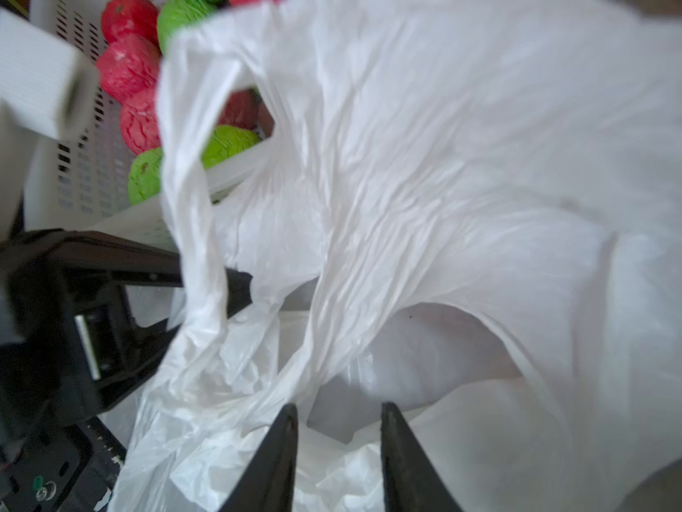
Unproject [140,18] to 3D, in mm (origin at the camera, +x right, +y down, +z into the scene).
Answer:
(-210, -232, 296)

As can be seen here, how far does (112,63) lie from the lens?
0.27m

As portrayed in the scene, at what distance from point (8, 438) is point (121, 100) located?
0.29m

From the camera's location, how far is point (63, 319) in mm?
105

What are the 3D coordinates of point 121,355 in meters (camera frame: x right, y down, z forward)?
(-0.096, 0.040, 0.123)

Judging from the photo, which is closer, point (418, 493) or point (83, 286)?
point (418, 493)

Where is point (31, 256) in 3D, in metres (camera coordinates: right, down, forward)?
(-0.105, 0.000, 0.095)

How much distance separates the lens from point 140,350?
0.443ft

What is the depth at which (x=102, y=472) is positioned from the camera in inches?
9.72

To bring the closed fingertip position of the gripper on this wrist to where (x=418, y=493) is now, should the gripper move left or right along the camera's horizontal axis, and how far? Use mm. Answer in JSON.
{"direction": "right", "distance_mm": 17}

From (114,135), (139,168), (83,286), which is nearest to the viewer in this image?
(83,286)

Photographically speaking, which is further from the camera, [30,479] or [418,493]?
[30,479]

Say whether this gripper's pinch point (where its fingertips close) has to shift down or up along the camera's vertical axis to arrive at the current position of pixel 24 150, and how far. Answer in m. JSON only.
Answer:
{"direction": "up", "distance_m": 0.086}

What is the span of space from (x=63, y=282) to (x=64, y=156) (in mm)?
181

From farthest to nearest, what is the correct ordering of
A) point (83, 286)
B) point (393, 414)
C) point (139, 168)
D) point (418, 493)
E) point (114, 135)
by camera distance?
point (114, 135) → point (139, 168) → point (83, 286) → point (393, 414) → point (418, 493)

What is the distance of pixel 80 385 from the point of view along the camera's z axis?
112mm

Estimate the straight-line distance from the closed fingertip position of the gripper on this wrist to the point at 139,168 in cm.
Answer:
25.2

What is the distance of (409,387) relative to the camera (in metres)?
0.21

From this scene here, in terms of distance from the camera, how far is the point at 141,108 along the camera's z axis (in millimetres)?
257

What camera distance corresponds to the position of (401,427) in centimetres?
8.0

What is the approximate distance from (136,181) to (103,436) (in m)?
0.21

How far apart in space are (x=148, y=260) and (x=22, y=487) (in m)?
0.29

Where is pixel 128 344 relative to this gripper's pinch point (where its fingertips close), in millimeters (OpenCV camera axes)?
(-94, -14, 31)

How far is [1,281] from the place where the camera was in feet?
0.26

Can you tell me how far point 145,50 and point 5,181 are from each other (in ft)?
0.81

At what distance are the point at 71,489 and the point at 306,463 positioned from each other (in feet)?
0.84

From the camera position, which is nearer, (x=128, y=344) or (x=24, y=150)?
(x=24, y=150)
